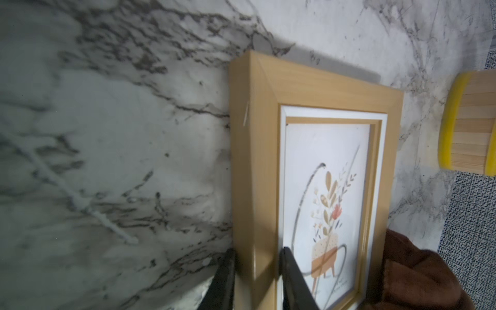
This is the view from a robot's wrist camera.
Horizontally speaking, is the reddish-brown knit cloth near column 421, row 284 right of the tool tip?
yes

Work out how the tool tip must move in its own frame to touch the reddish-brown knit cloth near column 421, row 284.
138 mm to the right, 63 mm down and 19 mm forward

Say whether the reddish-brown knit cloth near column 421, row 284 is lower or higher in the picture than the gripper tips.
lower

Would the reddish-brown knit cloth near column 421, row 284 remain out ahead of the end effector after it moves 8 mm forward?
yes

